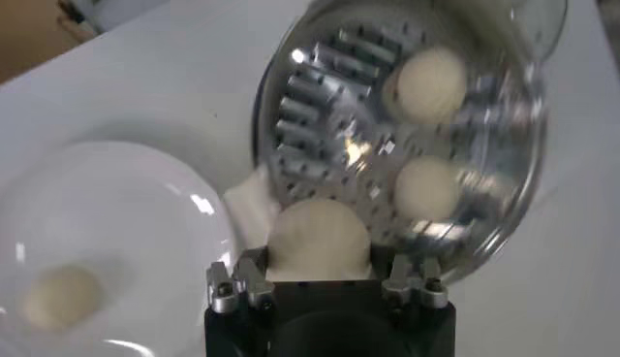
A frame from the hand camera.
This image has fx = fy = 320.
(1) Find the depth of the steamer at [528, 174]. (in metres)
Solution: 0.330
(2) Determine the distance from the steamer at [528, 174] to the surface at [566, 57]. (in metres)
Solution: 0.437
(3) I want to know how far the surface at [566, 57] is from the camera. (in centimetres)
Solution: 60.0
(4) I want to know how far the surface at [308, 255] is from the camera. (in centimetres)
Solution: 21.9
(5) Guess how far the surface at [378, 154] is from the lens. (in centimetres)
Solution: 36.1
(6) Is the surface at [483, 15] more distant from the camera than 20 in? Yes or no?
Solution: no
